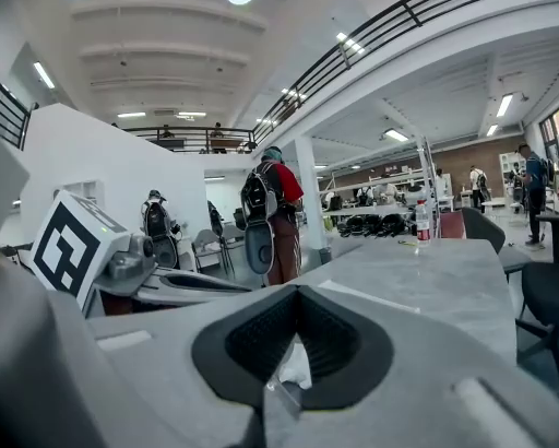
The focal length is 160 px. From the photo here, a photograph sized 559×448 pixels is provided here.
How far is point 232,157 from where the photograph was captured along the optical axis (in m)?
4.603

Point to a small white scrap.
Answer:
(293,364)

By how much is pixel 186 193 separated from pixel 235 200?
2.138 m

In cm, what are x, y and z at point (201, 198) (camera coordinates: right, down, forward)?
(-151.7, -47.1, 306.3)

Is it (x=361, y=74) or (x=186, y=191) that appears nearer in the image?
(x=361, y=74)

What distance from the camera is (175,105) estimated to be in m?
4.427

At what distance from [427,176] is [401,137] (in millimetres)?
2511

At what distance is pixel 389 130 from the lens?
2.747 m

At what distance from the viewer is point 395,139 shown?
3251mm

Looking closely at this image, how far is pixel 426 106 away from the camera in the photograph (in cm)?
205.2

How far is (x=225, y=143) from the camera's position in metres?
4.803

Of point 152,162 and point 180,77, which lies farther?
point 180,77

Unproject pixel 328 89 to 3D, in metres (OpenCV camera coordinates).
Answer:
(0.752, -2.216, 2.112)

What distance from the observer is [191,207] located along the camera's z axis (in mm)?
2982

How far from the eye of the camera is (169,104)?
14.162ft

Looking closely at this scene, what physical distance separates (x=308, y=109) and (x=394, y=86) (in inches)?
61.85

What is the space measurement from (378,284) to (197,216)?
10.460ft
